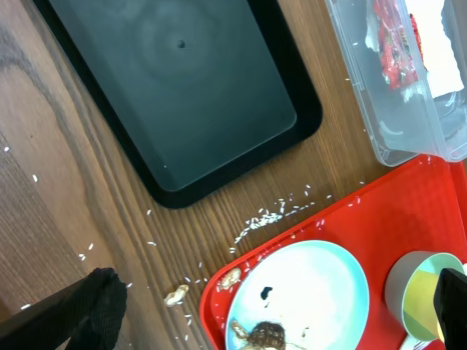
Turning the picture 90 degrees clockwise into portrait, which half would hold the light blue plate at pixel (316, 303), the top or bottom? bottom
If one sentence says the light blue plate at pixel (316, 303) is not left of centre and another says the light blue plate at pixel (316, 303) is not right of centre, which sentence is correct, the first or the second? the first
